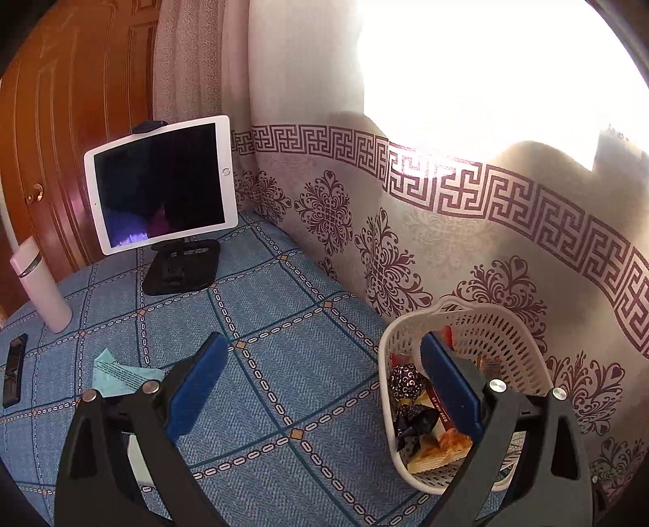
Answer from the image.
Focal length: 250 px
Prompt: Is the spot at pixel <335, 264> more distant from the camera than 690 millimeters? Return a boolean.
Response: False

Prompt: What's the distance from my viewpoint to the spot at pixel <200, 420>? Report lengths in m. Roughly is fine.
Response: Approximately 0.20 meters.

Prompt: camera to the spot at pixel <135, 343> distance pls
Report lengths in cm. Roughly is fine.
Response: Approximately 26 centimeters.

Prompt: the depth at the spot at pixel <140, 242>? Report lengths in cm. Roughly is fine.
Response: Approximately 30 centimeters.

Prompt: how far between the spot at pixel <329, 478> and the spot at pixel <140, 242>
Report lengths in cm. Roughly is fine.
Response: Approximately 38 centimeters.

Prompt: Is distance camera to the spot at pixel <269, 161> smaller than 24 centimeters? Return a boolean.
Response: False

